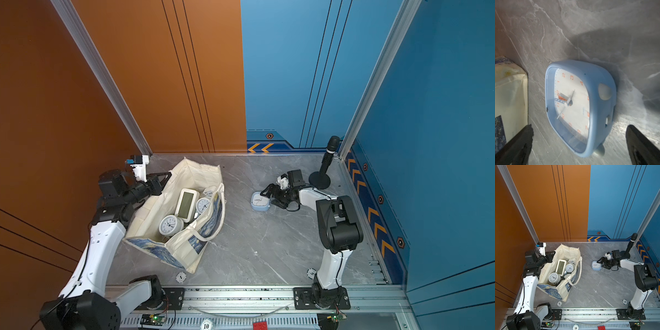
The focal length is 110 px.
Please estimate how far the clock @ (578, 107) lies ahead of the gripper tips along its pointing axis. (in cm) Format: JSON
=> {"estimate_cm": 3}
